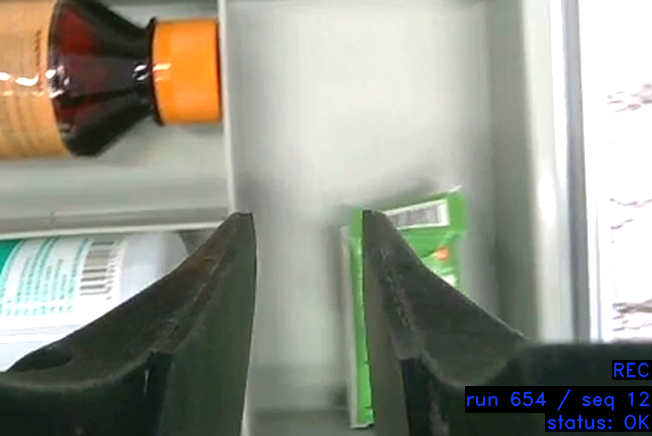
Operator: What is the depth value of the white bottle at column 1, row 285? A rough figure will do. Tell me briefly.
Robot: It's about 17 cm away.
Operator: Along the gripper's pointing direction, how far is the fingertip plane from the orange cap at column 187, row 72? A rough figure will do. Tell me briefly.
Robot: Something like 4 cm.
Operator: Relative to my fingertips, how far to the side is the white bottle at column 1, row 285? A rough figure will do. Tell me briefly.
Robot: 8 cm to the left, more or less.
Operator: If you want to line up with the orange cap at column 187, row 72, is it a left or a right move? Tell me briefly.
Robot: Hmm, left.
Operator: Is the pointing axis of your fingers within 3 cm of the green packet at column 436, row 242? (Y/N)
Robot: N
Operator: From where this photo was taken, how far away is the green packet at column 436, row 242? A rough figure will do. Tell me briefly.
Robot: 19 cm, roughly.
